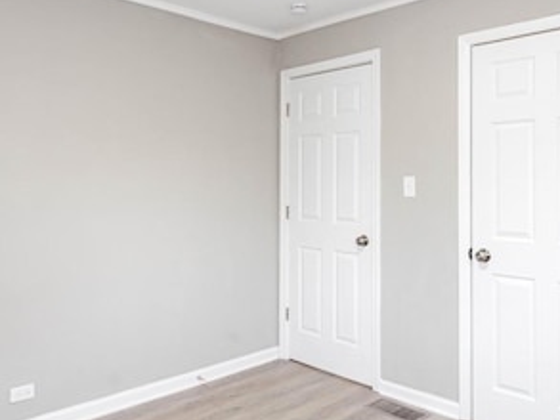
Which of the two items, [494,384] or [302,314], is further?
[302,314]

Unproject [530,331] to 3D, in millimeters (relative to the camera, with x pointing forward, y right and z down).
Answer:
(2886, 1332, 636)

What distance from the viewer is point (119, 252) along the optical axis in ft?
11.0

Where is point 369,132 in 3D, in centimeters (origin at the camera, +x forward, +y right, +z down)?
(359, 61, -53)

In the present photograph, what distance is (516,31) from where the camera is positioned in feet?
9.25

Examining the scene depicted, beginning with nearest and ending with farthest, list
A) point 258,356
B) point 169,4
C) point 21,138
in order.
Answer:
point 21,138, point 169,4, point 258,356

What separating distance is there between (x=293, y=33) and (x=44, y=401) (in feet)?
9.72

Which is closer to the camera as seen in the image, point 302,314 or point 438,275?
point 438,275

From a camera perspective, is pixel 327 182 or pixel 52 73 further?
pixel 327 182

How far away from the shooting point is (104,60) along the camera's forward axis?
10.6ft

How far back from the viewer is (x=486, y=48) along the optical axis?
9.74 feet

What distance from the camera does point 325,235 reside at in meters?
3.93

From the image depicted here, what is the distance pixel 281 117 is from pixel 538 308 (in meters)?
2.27

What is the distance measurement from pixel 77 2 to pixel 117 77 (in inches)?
18.5

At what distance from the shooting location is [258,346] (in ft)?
13.6

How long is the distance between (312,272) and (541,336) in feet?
5.48

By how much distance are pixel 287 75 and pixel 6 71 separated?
2001mm

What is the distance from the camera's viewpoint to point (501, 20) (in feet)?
9.43

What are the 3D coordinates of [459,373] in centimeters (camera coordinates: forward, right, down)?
(317, 104, 94)

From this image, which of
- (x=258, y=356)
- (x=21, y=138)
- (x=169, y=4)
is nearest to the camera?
(x=21, y=138)

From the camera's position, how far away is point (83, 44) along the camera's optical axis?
10.3 feet

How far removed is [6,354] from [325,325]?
2.06 m

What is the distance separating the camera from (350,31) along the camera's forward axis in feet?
12.0
